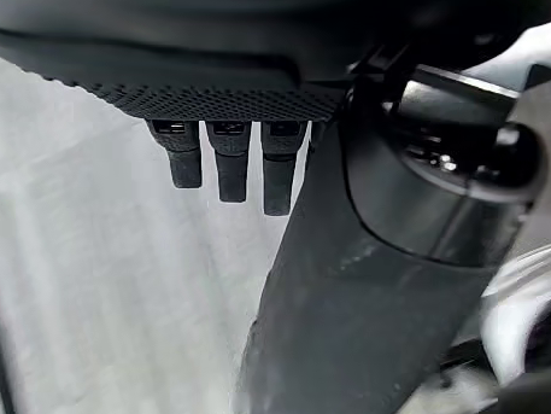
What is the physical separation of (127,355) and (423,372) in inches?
28.67

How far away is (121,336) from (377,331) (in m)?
0.73

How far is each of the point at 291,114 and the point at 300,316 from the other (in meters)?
0.04

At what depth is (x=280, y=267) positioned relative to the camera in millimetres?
82

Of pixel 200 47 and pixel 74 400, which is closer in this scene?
pixel 200 47

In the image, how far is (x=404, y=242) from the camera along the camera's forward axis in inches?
2.31

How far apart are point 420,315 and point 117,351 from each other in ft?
2.46

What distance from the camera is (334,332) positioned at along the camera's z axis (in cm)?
7.5

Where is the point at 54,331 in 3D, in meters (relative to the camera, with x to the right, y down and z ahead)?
(-0.427, 0.240, 0.708)

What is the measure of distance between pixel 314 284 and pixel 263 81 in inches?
1.54

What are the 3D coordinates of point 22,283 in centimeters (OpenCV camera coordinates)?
(-50.1, 15.0, 71.9)

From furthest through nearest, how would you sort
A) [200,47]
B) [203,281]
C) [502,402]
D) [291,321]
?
1. [203,281]
2. [502,402]
3. [291,321]
4. [200,47]

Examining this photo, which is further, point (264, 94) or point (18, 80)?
point (18, 80)

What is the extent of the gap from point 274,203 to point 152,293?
58.6 cm

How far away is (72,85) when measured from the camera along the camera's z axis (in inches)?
2.81

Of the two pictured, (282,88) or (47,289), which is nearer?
(282,88)

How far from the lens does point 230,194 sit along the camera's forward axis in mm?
205

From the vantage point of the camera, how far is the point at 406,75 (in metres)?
0.05

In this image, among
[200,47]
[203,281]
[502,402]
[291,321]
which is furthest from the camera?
[203,281]

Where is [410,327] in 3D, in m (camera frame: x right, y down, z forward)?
(0.025, 0.022, 0.070)

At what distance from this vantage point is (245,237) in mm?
676

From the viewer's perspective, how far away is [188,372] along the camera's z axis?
2.229 feet

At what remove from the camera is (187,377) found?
2.228 feet
